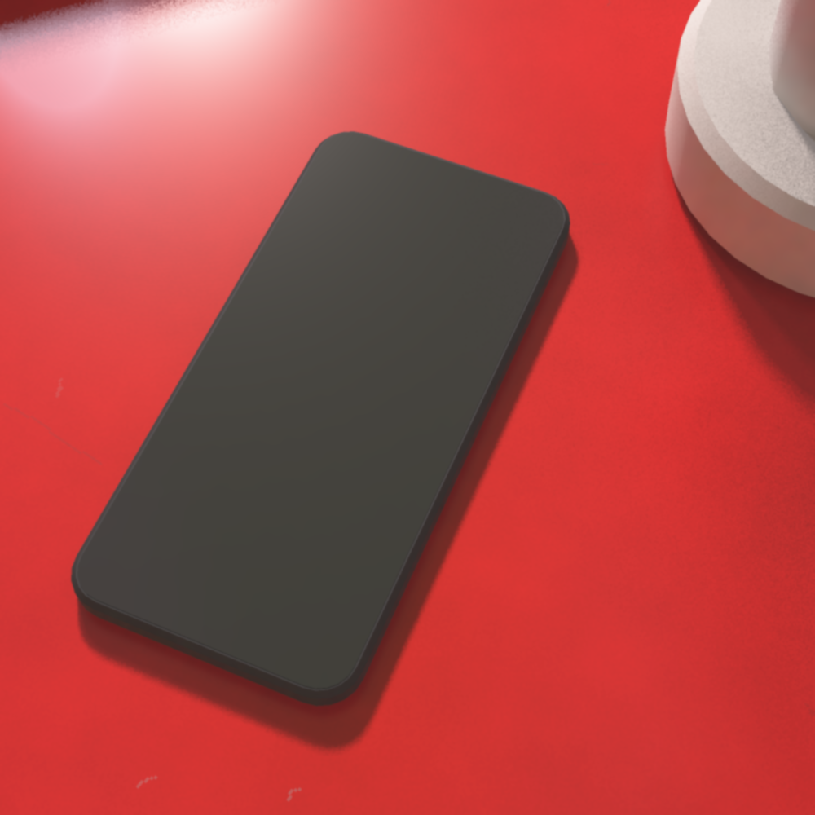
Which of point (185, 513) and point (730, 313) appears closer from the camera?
point (185, 513)

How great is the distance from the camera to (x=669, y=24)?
0.47m

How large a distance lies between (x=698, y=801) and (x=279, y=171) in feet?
0.70

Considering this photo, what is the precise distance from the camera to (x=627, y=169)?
0.44m

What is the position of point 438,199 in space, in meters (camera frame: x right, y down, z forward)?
(0.009, -0.059, 0.427)

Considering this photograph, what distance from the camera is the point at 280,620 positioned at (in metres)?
0.36

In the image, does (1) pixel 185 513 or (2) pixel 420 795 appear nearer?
(2) pixel 420 795

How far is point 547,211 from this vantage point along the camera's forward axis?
0.42 m

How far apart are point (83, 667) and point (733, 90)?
0.23 meters

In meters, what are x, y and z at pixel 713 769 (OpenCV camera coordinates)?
(0.071, 0.084, 0.353)

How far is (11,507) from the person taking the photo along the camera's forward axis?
39.1cm

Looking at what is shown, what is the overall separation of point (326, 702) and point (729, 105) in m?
0.19

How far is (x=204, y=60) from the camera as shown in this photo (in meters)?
0.47

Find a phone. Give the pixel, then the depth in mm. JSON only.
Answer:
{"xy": [325, 418], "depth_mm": 392}

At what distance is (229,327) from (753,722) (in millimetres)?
168

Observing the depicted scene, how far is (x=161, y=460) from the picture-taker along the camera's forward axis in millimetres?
387

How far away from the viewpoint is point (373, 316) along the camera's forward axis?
1.338 ft
